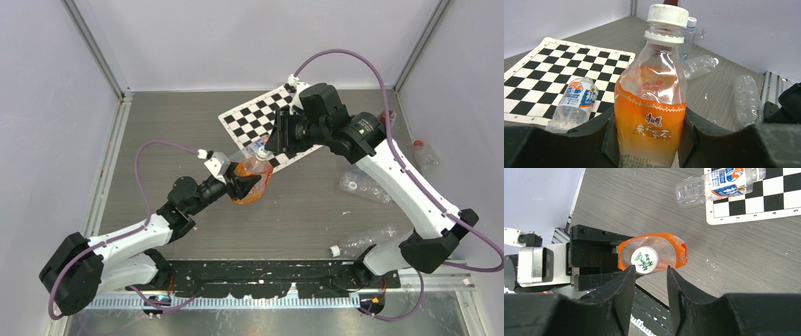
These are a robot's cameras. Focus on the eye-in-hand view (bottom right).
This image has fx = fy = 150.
What's the remaining forward stroke to the small blue-labelled bottle at 721,183?
Answer:
249 millimetres
Could you work out how far sideways the hand must move to line up with the small blue-labelled bottle at 721,183?
Answer:
154 millimetres to the right
